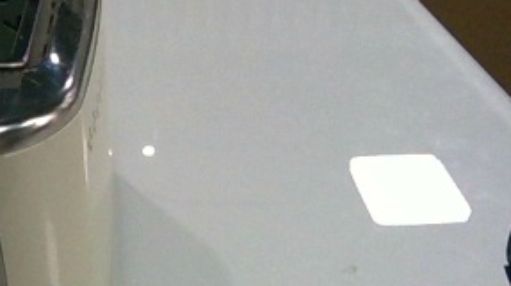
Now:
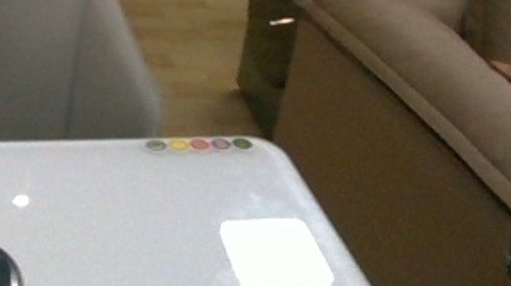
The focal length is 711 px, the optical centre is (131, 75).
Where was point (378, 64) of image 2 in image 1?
out of view
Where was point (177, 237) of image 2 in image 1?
[271, 24]
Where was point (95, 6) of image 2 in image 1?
out of view
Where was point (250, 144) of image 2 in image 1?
out of view
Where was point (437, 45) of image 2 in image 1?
out of view
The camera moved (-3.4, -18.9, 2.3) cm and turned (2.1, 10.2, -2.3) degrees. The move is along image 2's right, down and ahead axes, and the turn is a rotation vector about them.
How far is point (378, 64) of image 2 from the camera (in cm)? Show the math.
Match in image 1: out of view, so can't triangulate
Estimated depth ≈ 147.1 cm
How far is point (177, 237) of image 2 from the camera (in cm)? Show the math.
Match in image 1: (271, 24)
Lens distortion: small
Without the rotation = (271, 24) rotated by (-2.1, -10.2, 2.3) degrees = (144, 54)
Parallax in y = 54 − 237 = -183 px
Pixels from centre = 54 − 75 = -21 px
Depth = (focal length × move down − pixels from centre × move ahead) ÷ parallax = (711 × (-18.9) − (-21) × 2.3) ÷ (-183) = (-13437.9 − (-48.3)) ÷ (-183) = -13389.6 ÷ (-183) = 73.2 cm
